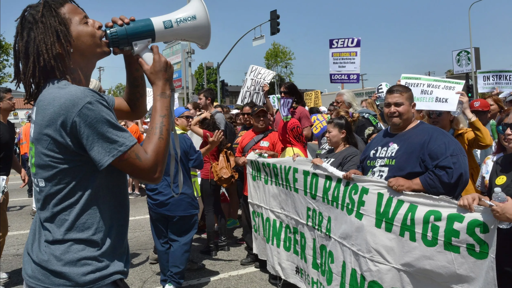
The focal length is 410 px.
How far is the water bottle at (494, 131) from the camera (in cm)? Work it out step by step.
Opposite edges: (492, 119), (495, 140)
Real span ~ 26.6 cm
Apparent span = sqrt((495 - 492)**2 + (140 - 119)**2) = 21 px
Distance = focal length * real span / apparent span = 410 * 26.6 / 21 = 519.3 cm
